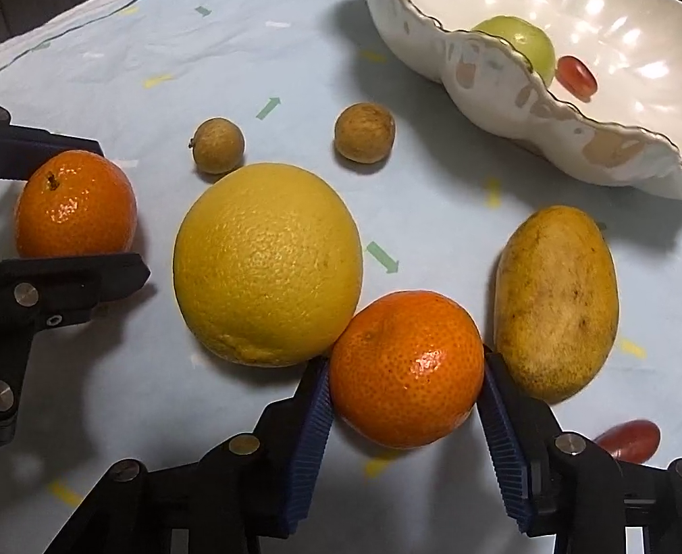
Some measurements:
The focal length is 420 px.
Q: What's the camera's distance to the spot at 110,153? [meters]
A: approx. 0.159 meters
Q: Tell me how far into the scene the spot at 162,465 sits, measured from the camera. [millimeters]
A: approx. 115 millimeters
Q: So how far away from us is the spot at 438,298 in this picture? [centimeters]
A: approx. 11.1 centimeters
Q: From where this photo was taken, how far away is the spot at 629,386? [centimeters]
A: approx. 13.7 centimeters
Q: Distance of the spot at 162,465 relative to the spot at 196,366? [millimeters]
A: approx. 35 millimeters
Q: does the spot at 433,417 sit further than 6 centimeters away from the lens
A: yes
